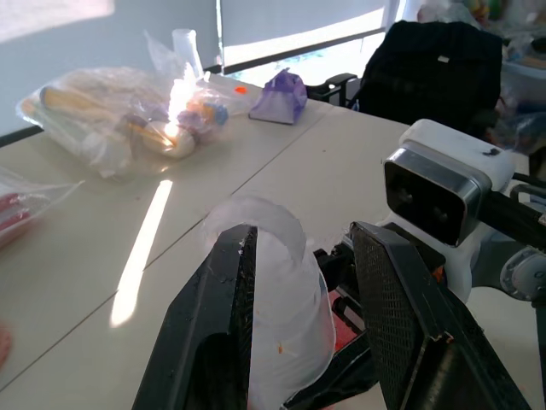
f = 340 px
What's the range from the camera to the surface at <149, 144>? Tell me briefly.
Roughly 20.0 inches from the viewpoint.

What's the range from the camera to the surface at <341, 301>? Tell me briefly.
Roughly 7.3 inches from the viewpoint.

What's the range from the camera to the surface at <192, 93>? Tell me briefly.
Roughly 22.0 inches from the viewpoint.

